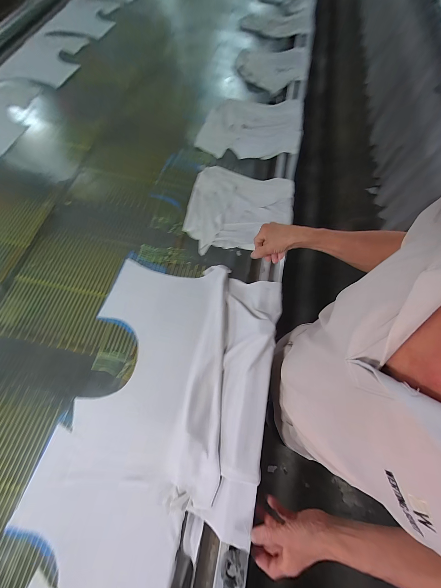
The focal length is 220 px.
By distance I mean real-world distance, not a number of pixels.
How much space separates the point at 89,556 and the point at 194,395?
30.1 centimetres

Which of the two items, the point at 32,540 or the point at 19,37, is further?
the point at 19,37

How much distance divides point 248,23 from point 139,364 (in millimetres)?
1757

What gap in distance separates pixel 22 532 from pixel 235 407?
1.403 feet

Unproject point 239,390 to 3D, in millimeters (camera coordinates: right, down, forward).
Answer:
(40, 206, 459)

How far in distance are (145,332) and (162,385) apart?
0.423 feet

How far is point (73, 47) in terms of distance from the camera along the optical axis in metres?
0.88

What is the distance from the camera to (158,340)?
20.24 inches

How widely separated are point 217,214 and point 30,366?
600 mm

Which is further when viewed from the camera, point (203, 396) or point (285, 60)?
point (285, 60)

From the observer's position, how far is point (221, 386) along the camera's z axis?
48.5 cm

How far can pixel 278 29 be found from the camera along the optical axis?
1.15 m

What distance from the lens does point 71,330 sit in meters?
0.51

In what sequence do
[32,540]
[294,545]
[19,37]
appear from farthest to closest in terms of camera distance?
[19,37] > [32,540] > [294,545]

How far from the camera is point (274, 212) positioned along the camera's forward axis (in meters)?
0.63

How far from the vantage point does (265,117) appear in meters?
0.80

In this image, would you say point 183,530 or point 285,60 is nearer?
point 183,530

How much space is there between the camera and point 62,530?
0.38 meters

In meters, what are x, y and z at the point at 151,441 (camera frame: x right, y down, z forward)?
(-0.137, 0.292, 0.429)

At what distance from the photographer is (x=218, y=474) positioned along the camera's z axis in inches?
16.05

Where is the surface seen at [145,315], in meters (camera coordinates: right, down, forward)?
(-0.183, 0.052, 0.530)

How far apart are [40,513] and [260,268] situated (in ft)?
2.15

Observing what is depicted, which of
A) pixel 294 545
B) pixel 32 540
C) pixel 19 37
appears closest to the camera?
pixel 294 545
